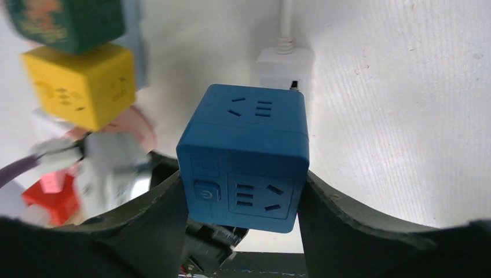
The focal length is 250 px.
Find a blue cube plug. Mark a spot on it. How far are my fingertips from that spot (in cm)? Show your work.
Where the fingertips would meet: at (241, 170), depth ≈ 14.9 cm
Blue cube plug: at (242, 150), depth ≈ 10.6 cm
Forward = object depth - fingertip depth = 10.6 - 14.9 = -4.3 cm
Right of the fingertips ≈ 0.1 cm
Down from the fingertips ≈ -1.4 cm
Total distance = √(forward² + right² + down²) = √((-4.3)² + 0.1² + (-1.4)²) = 4.5 cm
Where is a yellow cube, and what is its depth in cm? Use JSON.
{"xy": [84, 83], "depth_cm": 19.3}
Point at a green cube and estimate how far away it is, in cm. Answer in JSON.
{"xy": [72, 25], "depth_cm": 16.6}
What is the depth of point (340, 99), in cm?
22.9
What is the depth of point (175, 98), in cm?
28.7
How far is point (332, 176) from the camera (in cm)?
28.8
